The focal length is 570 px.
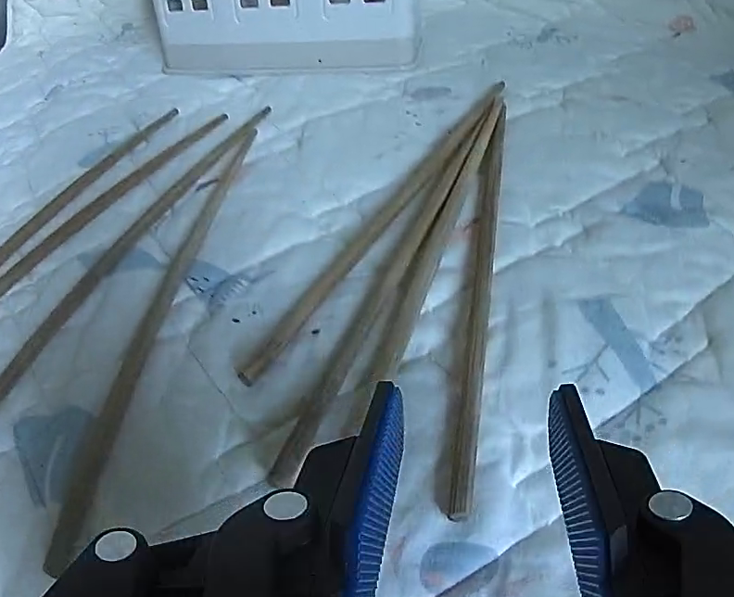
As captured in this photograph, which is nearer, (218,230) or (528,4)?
(218,230)

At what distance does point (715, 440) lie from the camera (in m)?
0.156

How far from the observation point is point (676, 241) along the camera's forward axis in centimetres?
22.0

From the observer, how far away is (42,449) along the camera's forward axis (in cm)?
18.3

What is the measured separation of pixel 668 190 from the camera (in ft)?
0.803

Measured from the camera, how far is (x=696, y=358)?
0.592 ft

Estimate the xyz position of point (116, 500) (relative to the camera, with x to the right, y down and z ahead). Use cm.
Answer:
(-8.5, 6.7, 16.8)

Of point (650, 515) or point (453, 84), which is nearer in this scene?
point (650, 515)

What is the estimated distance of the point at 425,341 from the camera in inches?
7.93

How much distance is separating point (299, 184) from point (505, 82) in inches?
6.12

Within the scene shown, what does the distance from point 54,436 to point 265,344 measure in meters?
0.091

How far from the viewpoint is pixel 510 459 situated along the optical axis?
16.7 centimetres

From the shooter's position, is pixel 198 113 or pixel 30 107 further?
pixel 30 107

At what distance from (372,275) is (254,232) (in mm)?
62

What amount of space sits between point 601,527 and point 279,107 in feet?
1.006

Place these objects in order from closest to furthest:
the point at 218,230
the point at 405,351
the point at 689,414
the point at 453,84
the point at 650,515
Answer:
the point at 650,515
the point at 689,414
the point at 405,351
the point at 218,230
the point at 453,84

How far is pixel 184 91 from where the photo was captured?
1.178ft

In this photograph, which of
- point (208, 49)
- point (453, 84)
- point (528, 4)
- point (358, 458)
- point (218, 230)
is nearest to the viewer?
point (358, 458)

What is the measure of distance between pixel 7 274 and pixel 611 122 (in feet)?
1.110

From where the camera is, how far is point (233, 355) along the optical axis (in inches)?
8.10

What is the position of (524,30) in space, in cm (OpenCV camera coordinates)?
(11.6, -20.7, 39.3)

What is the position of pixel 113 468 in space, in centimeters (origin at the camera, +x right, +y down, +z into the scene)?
(-8.9, 5.8, 17.7)

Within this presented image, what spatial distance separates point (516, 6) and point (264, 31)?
21.1 centimetres
